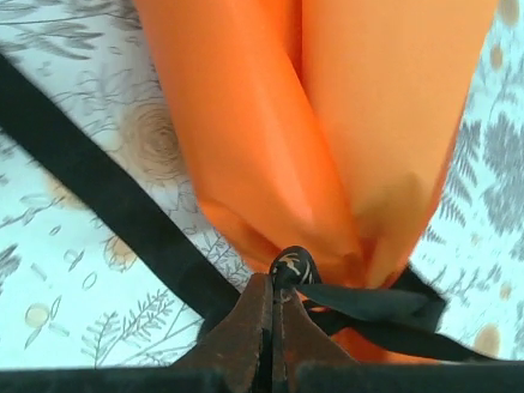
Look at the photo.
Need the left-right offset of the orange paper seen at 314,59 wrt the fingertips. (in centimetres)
1.8 centimetres to the right
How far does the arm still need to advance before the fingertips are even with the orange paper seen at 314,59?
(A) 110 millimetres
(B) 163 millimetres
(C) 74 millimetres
(A) 110 millimetres
